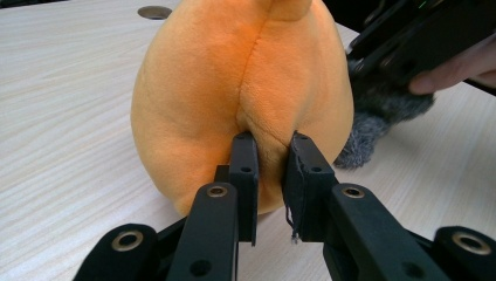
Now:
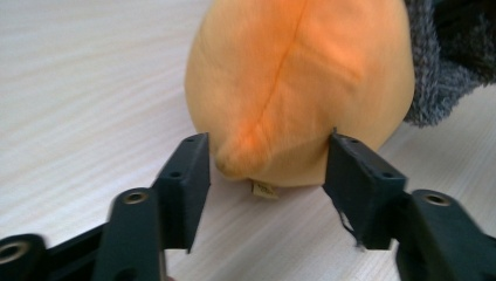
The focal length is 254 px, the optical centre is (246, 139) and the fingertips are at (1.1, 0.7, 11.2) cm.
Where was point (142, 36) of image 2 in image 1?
[95, 64]
